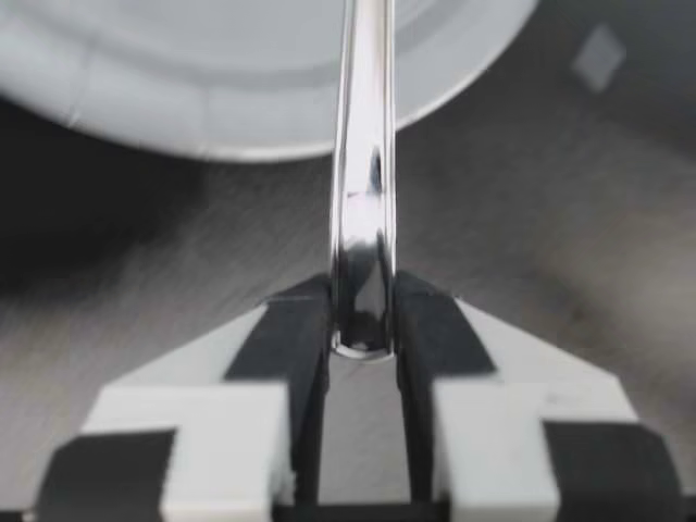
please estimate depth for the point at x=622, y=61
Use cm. 27.1 cm.
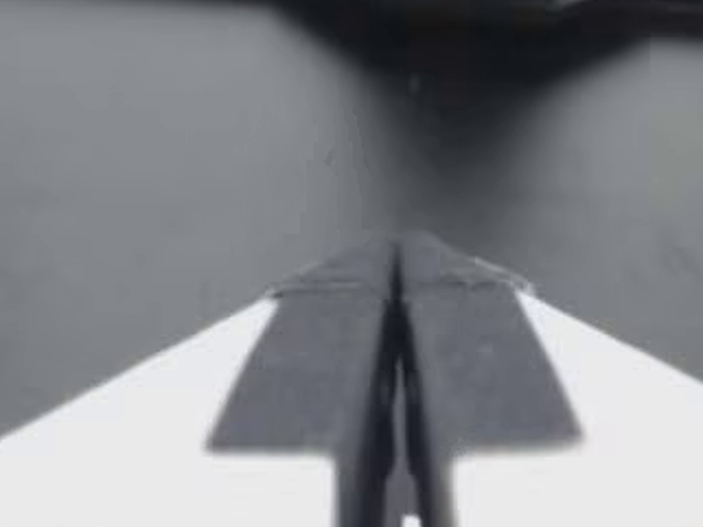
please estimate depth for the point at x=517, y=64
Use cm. 63.9 cm.
